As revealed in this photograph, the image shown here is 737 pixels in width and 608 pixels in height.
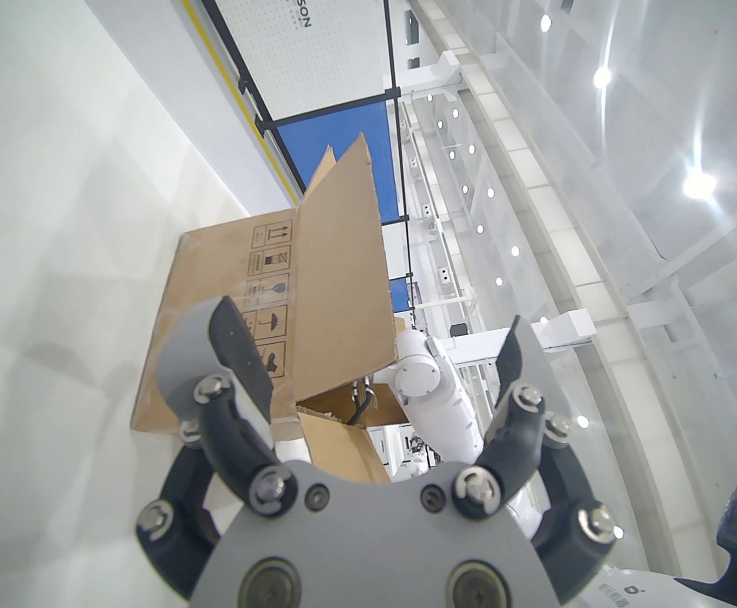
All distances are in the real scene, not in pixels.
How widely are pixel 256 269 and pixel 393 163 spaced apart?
104.04 inches

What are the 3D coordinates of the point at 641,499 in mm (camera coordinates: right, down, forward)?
(4068, 3009, 3778)

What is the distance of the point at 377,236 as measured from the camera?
218 mm

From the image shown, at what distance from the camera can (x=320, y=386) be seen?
21.3 cm

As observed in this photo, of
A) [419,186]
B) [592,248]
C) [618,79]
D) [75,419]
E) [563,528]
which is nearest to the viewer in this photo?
[563,528]

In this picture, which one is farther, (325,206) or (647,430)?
(647,430)

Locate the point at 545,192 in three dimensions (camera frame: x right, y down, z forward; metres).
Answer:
(3.078, -2.022, 4.887)

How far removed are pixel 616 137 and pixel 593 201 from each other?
953 mm

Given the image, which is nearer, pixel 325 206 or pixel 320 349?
pixel 320 349

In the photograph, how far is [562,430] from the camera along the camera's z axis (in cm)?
7.7

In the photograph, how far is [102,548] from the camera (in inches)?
7.59

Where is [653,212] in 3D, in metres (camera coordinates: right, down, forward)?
(3.767, -1.245, 3.458)

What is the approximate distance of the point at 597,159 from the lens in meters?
4.041

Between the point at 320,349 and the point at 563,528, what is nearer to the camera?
the point at 563,528

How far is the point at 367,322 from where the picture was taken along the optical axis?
0.657ft

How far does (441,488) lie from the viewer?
6.2 centimetres

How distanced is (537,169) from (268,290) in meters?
6.223

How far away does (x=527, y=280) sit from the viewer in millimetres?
5484

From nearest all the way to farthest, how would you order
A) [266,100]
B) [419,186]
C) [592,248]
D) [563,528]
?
[563,528], [266,100], [592,248], [419,186]

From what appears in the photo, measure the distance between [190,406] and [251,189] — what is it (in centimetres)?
219.2

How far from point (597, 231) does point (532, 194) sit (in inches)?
48.92

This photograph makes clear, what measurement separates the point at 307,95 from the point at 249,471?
8.574ft

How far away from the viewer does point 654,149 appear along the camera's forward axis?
3.214 m
